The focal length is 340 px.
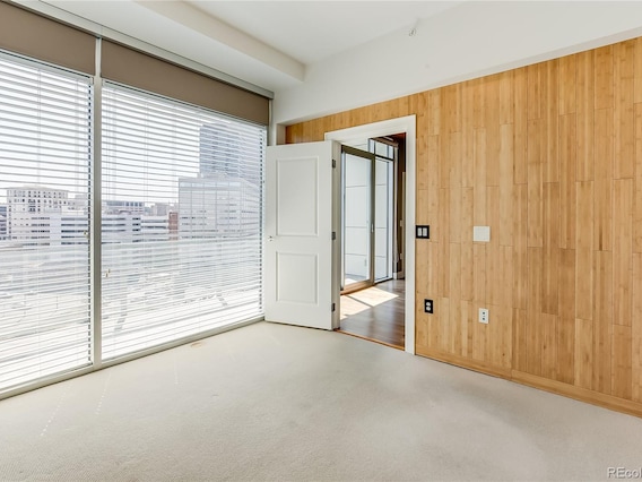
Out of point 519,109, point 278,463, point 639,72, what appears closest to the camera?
point 278,463

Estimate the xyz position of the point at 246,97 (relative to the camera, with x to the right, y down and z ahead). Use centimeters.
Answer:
(-83, -160, 385)

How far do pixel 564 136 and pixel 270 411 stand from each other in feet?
8.87

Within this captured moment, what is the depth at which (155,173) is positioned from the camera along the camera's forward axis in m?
3.10

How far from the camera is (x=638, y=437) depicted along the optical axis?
194 cm

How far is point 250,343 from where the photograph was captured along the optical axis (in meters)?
3.41

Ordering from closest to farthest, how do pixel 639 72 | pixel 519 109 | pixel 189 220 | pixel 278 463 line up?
1. pixel 278 463
2. pixel 639 72
3. pixel 519 109
4. pixel 189 220

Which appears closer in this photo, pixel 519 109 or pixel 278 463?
pixel 278 463

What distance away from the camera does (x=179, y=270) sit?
10.8 ft

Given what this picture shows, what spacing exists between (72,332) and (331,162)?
2.79 m

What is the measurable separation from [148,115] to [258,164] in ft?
4.33

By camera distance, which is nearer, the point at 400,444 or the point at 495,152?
the point at 400,444

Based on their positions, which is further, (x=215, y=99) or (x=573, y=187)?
(x=215, y=99)

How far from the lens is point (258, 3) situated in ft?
8.85

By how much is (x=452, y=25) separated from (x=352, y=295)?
396 centimetres

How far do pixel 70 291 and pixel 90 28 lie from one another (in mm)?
1989

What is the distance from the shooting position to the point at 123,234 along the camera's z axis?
2.90 meters

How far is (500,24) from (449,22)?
412mm

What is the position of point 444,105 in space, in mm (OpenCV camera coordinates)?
(1053, -1151, 2939)

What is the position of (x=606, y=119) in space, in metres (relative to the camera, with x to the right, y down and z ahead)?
(1.84, -0.79, 2.24)

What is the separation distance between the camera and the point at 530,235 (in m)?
2.54

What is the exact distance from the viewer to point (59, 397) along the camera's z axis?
7.65ft

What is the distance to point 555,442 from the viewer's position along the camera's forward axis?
1885 mm
